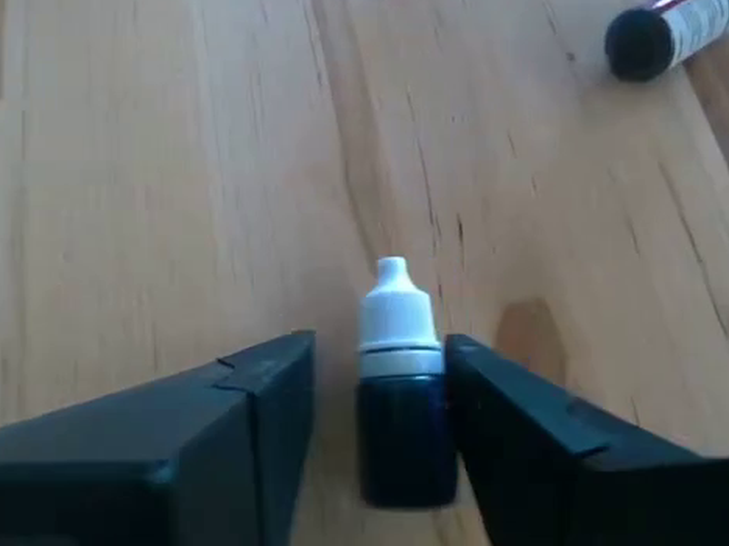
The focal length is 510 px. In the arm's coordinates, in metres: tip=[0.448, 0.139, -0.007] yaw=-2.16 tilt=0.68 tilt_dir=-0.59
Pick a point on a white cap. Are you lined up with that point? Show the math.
White cap: at (396, 316)
Spot straight below the gripper: (386, 353)
Offset right in the image ≈ -0.001 m
Offset up in the image ≈ 0.003 m
Image right, in the arm's axes = (cos(yaw), sin(yaw)) = (cos(-2.16), sin(-2.16)) = (-0.556, -0.831)
Image up, in the arm's axes = (-sin(yaw), cos(yaw)) = (0.831, -0.556)
Move = offset right × image right + offset up × image up = -0.001 × (-0.556, -0.831) + 0.003 × (0.831, -0.556) = (0.003, -0.001) m
Goal = tip + move = (0.448, 0.139) + (0.003, -0.001) = (0.451, 0.138) m
Distance to move = √(0.003² + (-0.001)²) = 0.003 m
Lined up (within 0.02 m)? 0.003 < 0.02, so yes
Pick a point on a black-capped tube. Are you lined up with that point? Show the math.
Black-capped tube: at (686, 22)
Spot straight below the gripper: (386, 353)
Offset right in the image ≈ 0.072 m
Offset up in the image ≈ 0.077 m
Image right, in the arm's axes = (cos(yaw), sin(yaw)) = (cos(-2.16), sin(-2.16)) = (-0.556, -0.831)
Image up, in the arm's axes = (-sin(yaw), cos(yaw)) = (0.831, -0.556)
Move = offset right × image right + offset up × image up = 0.072 × (-0.556, -0.831) + 0.077 × (0.831, -0.556) = (0.024, -0.103) m
Goal = tip + move = (0.448, 0.139) + (0.024, -0.103) = (0.472, 0.036) m
Distance to move = √(0.024² + (-0.103)²) = 0.106 m
Lined up (within 0.02 m)? 0.106 ≥ 0.02, so no
